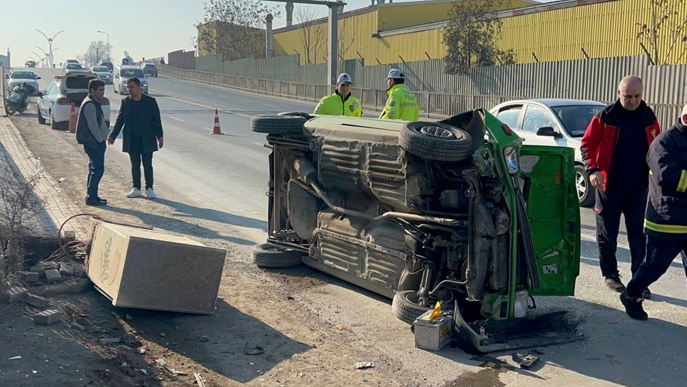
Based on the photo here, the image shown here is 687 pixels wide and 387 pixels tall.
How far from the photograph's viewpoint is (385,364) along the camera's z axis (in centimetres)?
549

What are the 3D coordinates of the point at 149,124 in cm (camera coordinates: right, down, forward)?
(-300, -107, 1211)

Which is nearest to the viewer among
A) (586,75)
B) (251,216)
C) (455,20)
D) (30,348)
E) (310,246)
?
(30,348)

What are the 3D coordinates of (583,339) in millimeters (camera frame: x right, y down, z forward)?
(1788, 1089, 5885)

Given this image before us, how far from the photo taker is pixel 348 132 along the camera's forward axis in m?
6.83

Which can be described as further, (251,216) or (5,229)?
(251,216)

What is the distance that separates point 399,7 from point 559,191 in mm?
52236

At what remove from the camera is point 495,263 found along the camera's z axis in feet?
18.8

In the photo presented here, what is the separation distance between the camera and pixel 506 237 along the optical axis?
228 inches

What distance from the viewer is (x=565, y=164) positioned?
6.28m

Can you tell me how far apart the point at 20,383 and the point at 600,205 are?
199 inches

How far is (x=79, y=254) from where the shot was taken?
25.3 ft

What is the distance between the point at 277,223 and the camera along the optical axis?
27.2 feet

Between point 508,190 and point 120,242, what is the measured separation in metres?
3.01

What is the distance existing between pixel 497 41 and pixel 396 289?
34.0m

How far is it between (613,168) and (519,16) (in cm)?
3211

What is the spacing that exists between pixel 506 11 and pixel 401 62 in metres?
9.94

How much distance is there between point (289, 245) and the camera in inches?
314

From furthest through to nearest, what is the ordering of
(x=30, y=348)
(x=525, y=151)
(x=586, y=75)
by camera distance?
(x=586, y=75) → (x=525, y=151) → (x=30, y=348)

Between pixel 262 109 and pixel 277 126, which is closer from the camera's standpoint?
pixel 277 126

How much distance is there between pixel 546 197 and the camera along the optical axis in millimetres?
6328

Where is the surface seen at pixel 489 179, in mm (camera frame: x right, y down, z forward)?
(1056, -104, 5714)

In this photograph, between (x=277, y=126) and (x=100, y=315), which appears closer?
(x=100, y=315)
